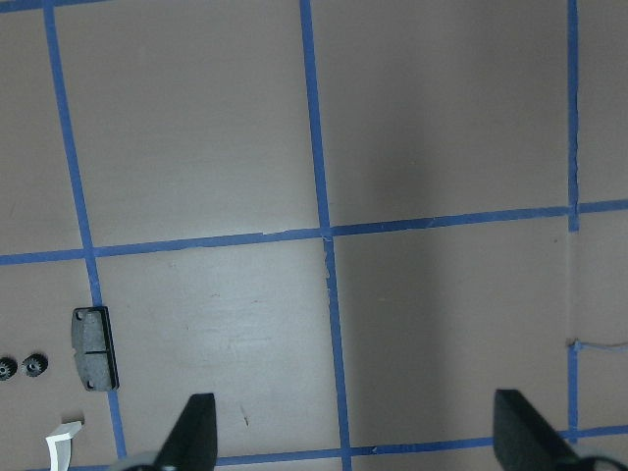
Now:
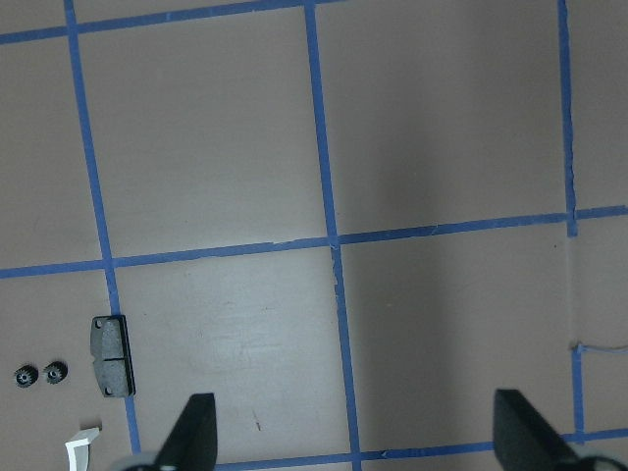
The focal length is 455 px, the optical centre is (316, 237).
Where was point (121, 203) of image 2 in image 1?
[102, 190]
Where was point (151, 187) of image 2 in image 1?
[134, 173]
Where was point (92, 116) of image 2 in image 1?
[70, 96]
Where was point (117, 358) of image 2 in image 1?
[99, 351]
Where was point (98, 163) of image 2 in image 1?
[77, 147]
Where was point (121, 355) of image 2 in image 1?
[103, 348]
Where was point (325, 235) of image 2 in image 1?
[317, 226]
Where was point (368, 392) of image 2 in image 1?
[359, 387]
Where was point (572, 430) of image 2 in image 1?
[566, 427]
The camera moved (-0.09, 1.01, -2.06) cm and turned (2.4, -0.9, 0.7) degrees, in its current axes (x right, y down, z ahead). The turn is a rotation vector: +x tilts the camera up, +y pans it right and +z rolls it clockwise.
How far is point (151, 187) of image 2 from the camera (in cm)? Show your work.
Same point in image 1: (134, 173)
Lens distortion: small
With the camera's turn undone = (134, 173) rotated by (-2.4, 0.9, -0.7) degrees = (142, 195)
Disparity in x = 142 - 151 = -9 px, too small to triangulate
Depth by eye ~ 47.0 cm
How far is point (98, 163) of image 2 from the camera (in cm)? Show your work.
Same point in image 1: (77, 147)
Lens distortion: small
With the camera's turn undone = (77, 147) rotated by (-2.4, 0.9, -0.7) degrees = (87, 170)
Disparity in x = 87 - 98 = -11 px
Pixels from centre = 87 - 316 = -229 px
Depth = (focal length * move right - pixels from centre * move ahead) / disparity = (455 * (-0.09) - (-229) * (-2.06)) / (-11) = (-40.95 - 471.74) / (-11) = -512.69 / (-11) = 46.6 cm
